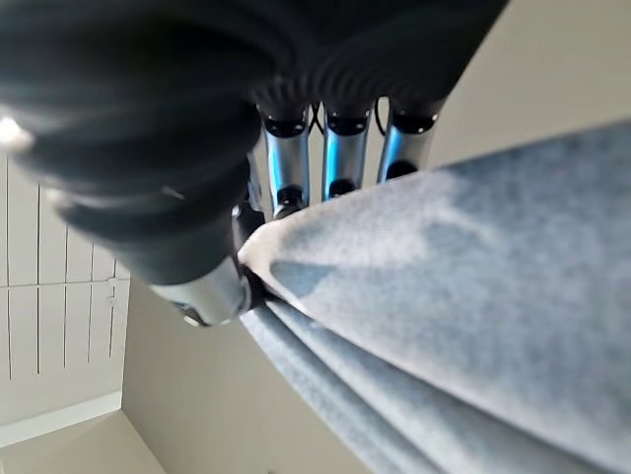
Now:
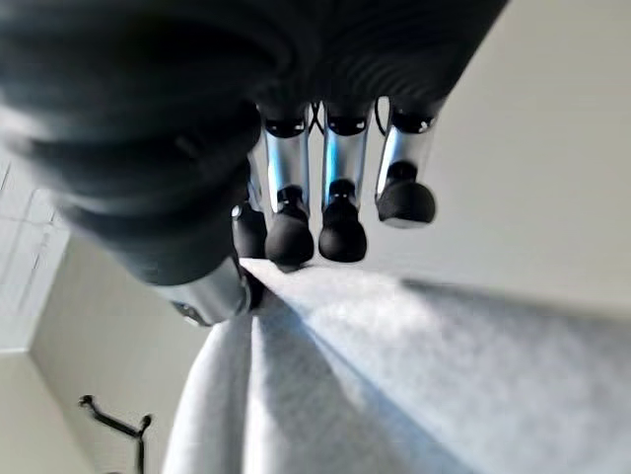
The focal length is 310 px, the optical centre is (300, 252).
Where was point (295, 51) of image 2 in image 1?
on the gripper
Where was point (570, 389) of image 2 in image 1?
out of view
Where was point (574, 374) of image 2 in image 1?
out of view
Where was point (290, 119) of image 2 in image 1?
on the gripper
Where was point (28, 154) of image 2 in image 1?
on the gripper
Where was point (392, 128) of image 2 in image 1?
on the gripper
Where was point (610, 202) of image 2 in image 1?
out of view
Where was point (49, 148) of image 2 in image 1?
on the gripper
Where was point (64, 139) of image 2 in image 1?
on the gripper
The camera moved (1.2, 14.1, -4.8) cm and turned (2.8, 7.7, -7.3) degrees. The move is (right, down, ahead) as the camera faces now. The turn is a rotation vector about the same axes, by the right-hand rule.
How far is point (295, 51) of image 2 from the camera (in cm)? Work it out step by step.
Same point in image 1: it moves with the camera, so can't triangulate
Depth by eye ≈ 5.7 cm
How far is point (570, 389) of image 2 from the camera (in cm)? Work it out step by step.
Same point in image 1: out of view, so can't triangulate
Depth by eye ≈ 6.3 cm
